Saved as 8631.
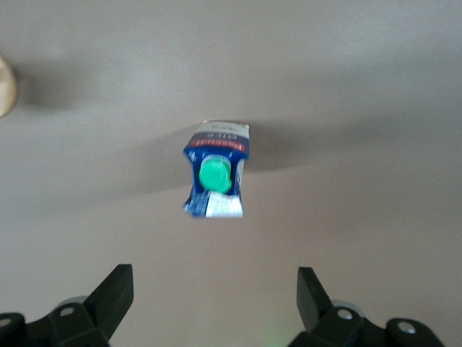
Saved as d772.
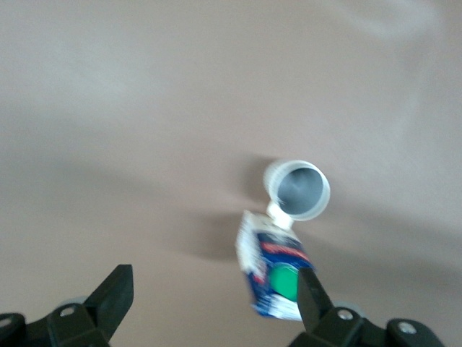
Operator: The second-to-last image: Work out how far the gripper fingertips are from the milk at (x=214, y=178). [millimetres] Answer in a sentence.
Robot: It measures 128 millimeters.
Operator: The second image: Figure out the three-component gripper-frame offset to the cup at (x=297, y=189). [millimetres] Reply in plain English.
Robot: 123 millimeters to the right, 9 millimeters up and 338 millimeters forward in the hand's frame.
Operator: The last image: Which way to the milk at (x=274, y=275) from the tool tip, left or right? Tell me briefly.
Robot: Easy: right.
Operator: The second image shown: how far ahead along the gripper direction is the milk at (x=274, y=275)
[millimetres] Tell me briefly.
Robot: About 164 millimeters along the axis.
